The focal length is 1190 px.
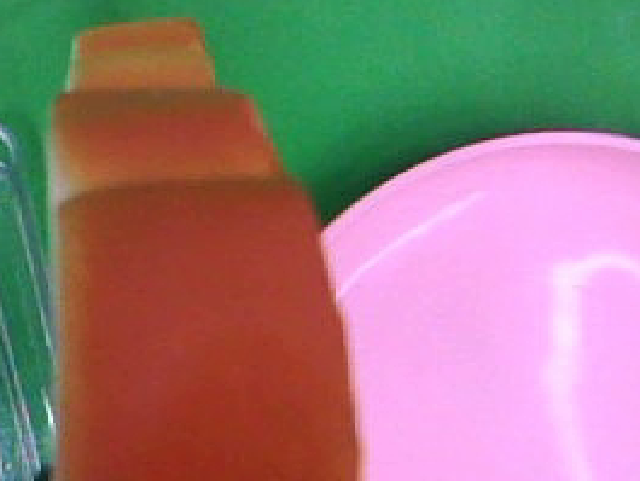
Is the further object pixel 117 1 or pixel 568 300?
pixel 568 300

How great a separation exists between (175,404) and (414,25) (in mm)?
337

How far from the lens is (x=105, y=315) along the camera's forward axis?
0.070 metres

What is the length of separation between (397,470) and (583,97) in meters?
0.137

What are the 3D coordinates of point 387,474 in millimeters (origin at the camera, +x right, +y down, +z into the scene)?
(21, 75, 386)

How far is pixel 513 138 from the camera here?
363 mm

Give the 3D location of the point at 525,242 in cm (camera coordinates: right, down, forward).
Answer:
(6.5, 0.1, 39.3)

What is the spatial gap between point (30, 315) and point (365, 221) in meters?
0.108

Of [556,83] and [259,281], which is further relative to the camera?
[556,83]

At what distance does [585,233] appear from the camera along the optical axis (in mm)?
397

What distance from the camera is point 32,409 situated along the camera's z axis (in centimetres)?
36.5

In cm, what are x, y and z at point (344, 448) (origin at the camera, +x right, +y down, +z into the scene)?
(0.1, 1.2, 7.2)

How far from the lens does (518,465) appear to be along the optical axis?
397mm

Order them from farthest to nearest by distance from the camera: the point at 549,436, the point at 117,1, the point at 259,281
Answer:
the point at 549,436 > the point at 117,1 > the point at 259,281

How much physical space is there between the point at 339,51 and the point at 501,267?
0.087 metres

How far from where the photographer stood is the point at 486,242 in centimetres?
38.9

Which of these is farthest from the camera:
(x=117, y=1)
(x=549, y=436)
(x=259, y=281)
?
(x=549, y=436)

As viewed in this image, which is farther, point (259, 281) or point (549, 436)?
point (549, 436)

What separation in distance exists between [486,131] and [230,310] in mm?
337

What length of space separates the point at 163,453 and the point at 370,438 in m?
0.320

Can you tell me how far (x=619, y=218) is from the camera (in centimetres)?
39.7

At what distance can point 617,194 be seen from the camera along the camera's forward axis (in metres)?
0.391

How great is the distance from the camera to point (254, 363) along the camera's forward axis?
70 millimetres
